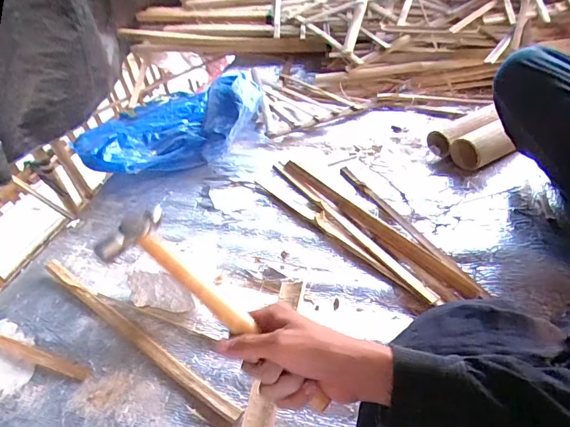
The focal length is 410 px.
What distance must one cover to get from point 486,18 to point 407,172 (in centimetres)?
58.0

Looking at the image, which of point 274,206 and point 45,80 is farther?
point 45,80

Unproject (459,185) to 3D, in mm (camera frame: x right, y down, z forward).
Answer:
(364, -59, 847)

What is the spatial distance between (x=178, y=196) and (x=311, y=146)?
1.183 ft

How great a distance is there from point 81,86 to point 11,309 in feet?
2.965

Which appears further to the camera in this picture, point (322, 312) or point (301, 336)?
point (322, 312)

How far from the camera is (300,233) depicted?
80.7 cm

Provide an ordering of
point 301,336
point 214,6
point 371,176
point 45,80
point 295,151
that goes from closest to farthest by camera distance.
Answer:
point 301,336, point 371,176, point 295,151, point 45,80, point 214,6

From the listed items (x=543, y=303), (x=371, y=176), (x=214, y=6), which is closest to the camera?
(x=543, y=303)

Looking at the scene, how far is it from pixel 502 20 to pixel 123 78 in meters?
1.474

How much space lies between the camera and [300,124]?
1.106m

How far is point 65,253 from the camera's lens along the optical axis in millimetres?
820

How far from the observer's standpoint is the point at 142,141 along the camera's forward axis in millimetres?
1019

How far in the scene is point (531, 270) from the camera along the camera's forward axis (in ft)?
2.137

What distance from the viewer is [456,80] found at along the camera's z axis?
4.053 ft

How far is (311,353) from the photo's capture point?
352 mm

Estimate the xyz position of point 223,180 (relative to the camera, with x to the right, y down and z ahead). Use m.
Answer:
(-0.144, -0.077, 0.957)

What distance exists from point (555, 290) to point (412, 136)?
1.708 feet

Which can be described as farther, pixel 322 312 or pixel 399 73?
pixel 399 73

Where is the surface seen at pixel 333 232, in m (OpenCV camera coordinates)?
(0.094, 0.038, 0.783)

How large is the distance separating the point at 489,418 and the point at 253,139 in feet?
2.924

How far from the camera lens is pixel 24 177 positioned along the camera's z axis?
143.9 centimetres

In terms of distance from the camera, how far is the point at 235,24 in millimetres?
1536
